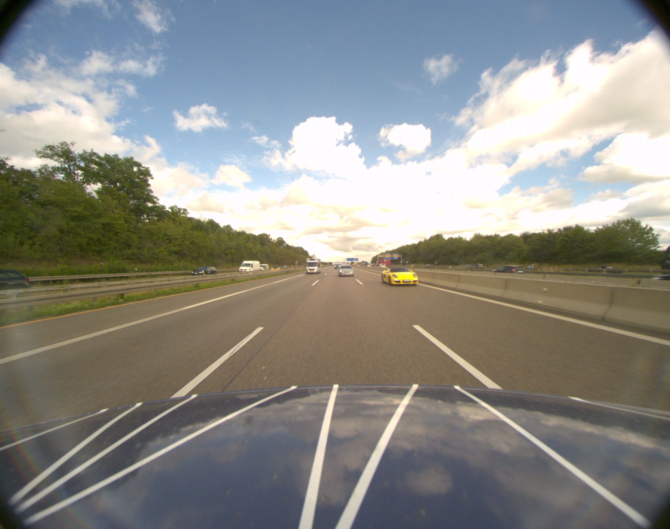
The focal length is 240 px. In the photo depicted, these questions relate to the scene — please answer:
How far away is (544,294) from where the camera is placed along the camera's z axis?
7476mm

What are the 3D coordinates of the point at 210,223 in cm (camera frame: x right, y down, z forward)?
(-3454, -1192, 6444)

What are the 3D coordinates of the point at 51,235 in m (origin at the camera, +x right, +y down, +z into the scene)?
(-26.21, -2.89, 21.62)

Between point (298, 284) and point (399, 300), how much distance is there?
11.5m

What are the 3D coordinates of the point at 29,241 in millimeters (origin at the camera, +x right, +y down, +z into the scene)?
(-27075, -2249, 20734)

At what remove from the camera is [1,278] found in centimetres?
1156

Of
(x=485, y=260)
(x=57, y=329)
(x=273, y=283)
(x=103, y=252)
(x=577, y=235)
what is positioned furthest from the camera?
(x=485, y=260)

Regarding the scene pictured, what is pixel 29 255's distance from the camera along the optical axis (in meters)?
19.8

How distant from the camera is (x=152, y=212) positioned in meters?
41.6

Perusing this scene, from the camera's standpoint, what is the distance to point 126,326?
6878 millimetres

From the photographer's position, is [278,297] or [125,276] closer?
[278,297]

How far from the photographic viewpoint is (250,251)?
7202 cm

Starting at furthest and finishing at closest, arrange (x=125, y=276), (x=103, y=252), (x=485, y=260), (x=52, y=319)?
(x=485, y=260)
(x=103, y=252)
(x=125, y=276)
(x=52, y=319)

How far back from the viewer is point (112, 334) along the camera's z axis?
6097 mm

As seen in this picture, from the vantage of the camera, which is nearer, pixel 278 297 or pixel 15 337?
pixel 15 337

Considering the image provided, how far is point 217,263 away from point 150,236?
14.9 meters

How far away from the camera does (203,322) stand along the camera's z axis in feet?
23.6

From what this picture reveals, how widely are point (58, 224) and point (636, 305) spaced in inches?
1495

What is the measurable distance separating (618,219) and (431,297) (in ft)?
182

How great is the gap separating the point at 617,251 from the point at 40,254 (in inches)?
3073

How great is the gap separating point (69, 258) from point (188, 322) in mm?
27005

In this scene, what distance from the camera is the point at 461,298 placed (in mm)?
10176

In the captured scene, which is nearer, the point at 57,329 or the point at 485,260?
the point at 57,329
